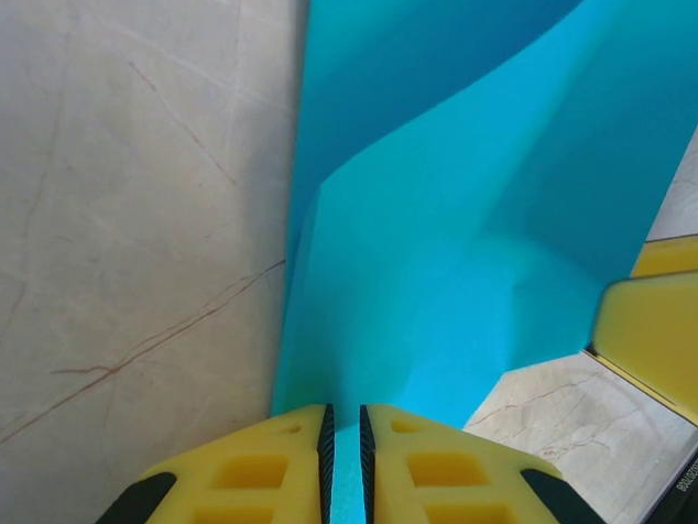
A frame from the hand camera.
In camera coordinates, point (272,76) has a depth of 7 cm.
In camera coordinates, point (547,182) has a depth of 11 cm.
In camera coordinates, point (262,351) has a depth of 8 cm.
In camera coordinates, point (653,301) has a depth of 8 cm.
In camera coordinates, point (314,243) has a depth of 8 cm.
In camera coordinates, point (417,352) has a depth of 10 cm.
